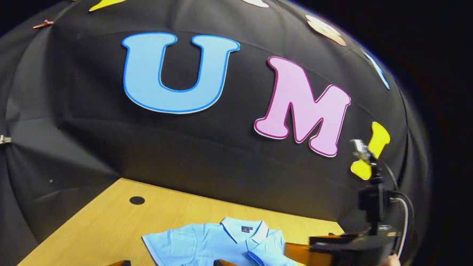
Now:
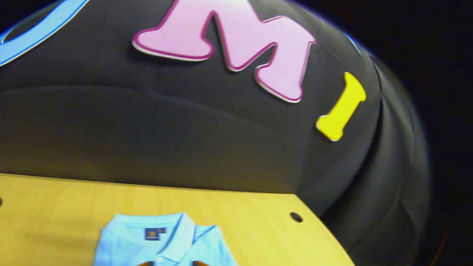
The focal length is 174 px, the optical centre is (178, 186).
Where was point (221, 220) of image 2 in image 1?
[283, 228]
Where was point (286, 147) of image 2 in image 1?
[325, 186]
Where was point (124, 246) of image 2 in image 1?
[231, 233]
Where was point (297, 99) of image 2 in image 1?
[334, 154]
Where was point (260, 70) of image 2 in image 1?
[312, 140]
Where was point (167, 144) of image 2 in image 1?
[259, 181]
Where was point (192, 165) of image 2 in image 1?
[270, 194]
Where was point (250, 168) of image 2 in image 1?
[302, 199]
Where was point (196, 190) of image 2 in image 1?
[268, 210]
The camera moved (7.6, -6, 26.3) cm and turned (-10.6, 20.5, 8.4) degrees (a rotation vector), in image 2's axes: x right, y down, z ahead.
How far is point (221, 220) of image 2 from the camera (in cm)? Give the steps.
In image 1: (283, 228)
Lens distortion: too large to triangulate
Estimated depth ≈ 35.5 cm
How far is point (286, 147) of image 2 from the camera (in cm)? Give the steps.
In image 1: (325, 186)
Lens distortion: too large to triangulate
Estimated depth ≈ 35.9 cm
